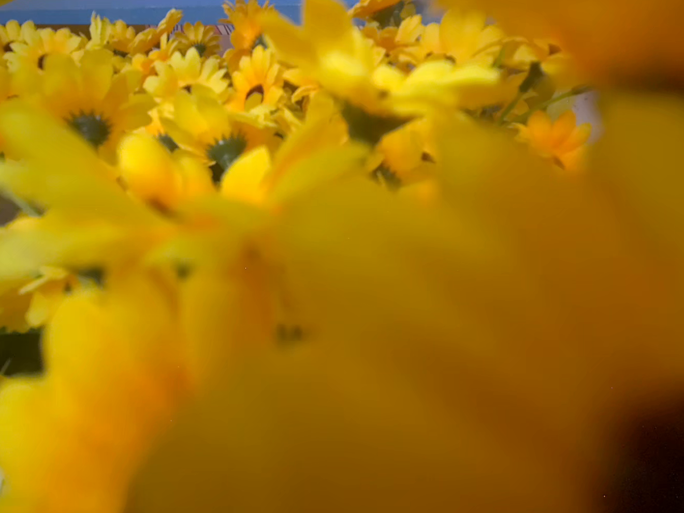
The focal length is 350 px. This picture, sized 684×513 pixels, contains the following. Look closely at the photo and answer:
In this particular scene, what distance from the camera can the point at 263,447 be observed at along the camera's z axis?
4.5 centimetres

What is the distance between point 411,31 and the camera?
0.146 metres

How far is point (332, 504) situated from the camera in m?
0.045

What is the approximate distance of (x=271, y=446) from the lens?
0.045 meters

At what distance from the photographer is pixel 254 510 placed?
4.5cm

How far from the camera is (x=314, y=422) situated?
41 millimetres
